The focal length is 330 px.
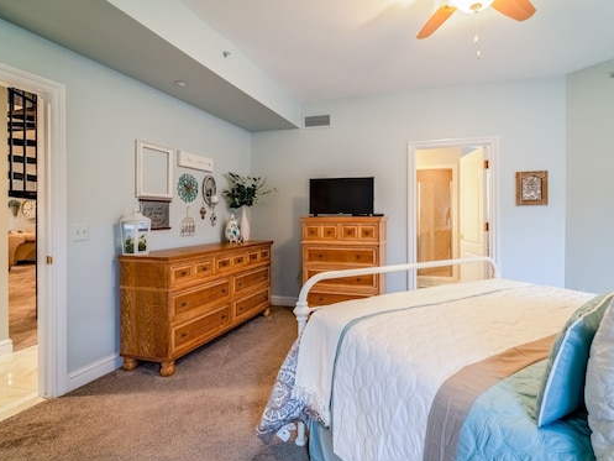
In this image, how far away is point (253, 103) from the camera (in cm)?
342

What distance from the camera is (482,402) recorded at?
0.80 m

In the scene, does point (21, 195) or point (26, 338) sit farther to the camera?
point (26, 338)

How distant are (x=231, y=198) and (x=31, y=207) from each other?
18.5 feet

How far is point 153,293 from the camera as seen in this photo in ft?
8.54

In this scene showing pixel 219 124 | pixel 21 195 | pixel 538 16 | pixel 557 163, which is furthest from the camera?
pixel 219 124

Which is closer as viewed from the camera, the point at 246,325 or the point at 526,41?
the point at 526,41

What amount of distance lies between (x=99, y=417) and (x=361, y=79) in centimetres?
356

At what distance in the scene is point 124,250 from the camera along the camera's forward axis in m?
2.79

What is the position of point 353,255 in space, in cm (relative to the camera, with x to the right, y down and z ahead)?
(52, 27, 358)

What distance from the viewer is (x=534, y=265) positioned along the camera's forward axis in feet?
11.1

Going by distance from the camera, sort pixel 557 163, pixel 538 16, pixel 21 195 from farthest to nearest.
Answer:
pixel 557 163 → pixel 21 195 → pixel 538 16

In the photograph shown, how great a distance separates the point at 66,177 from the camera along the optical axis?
242cm

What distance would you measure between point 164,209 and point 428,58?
9.24 ft

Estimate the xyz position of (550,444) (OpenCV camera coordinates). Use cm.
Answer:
(54, 47, 68)

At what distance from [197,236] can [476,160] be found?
3.48 metres

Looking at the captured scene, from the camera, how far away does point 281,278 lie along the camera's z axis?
14.7ft

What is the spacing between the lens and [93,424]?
203 cm

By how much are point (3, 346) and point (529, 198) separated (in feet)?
16.7

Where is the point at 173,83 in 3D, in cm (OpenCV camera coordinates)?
(-112, -125, 299)

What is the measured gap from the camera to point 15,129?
110 inches

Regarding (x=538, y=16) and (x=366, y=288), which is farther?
(x=366, y=288)

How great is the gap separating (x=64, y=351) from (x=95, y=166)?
51.5 inches
